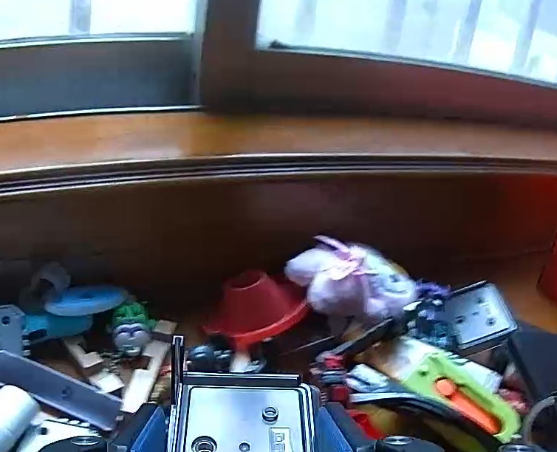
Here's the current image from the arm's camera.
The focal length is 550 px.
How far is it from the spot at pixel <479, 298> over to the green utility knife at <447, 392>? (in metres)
0.117 m
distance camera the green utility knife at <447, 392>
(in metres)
0.286 m
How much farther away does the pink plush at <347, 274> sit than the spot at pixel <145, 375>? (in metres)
0.048 m
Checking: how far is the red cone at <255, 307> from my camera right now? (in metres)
0.326 m
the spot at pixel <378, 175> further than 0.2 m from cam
yes
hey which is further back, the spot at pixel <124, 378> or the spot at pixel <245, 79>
the spot at pixel <245, 79>
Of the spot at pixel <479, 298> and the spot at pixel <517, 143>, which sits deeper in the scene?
the spot at pixel <517, 143>
